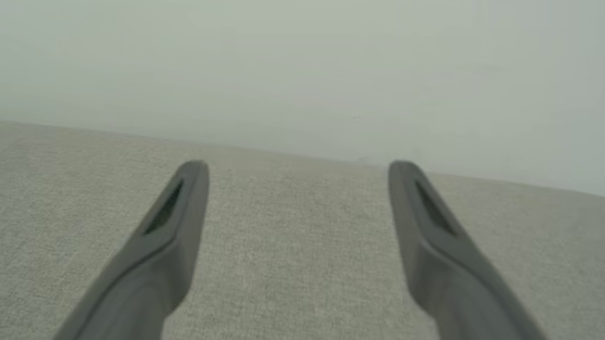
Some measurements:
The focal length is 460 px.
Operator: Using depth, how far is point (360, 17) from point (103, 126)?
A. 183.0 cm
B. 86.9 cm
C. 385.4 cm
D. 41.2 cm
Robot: D. 41.2 cm
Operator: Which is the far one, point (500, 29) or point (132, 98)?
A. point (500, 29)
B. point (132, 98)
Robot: B. point (132, 98)
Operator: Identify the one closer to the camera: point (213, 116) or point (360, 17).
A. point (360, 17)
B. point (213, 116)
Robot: A. point (360, 17)
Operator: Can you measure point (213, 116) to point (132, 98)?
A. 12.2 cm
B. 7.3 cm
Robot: A. 12.2 cm
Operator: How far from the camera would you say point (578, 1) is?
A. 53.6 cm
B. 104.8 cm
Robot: A. 53.6 cm
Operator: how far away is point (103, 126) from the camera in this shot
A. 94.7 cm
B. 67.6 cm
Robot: B. 67.6 cm
